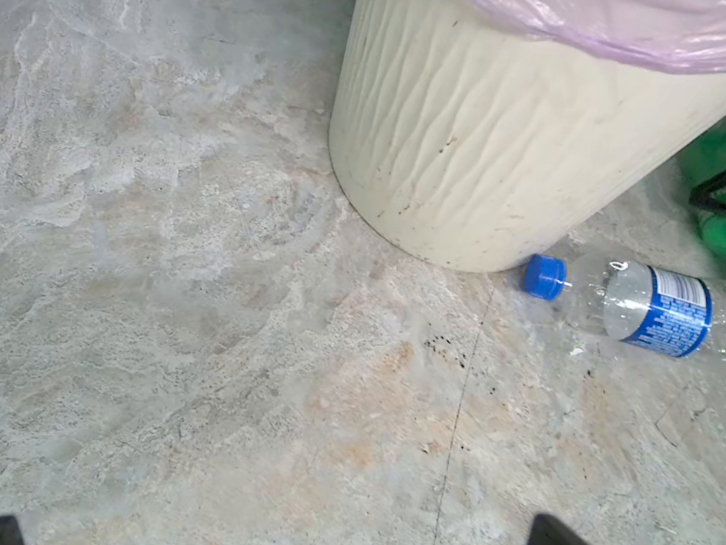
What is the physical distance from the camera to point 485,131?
0.971 ft

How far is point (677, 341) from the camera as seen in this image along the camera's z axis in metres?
0.408

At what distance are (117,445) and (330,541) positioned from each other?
0.460 feet

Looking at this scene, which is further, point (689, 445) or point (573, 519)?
point (689, 445)

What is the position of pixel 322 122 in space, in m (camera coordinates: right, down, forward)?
(-0.039, -0.127, 0.463)

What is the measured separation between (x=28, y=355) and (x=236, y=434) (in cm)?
14.4

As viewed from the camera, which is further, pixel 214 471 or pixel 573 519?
pixel 573 519

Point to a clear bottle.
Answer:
(654, 311)

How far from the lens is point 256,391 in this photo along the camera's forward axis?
34.5cm

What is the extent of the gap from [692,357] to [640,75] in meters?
0.287

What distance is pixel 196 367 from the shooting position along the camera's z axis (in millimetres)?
339

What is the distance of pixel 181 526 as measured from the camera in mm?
299

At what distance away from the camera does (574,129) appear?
0.914 ft

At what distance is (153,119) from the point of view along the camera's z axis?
41.3 centimetres

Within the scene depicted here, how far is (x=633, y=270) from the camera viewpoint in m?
0.408

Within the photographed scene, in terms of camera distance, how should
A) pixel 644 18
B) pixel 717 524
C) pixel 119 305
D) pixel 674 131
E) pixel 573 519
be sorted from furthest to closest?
1. pixel 717 524
2. pixel 573 519
3. pixel 119 305
4. pixel 674 131
5. pixel 644 18

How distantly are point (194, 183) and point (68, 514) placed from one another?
0.231 meters

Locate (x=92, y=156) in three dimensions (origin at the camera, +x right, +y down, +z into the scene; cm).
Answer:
(-21.8, -8.7, 38.1)

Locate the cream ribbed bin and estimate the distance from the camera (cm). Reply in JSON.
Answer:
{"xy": [468, 146], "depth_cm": 31.0}
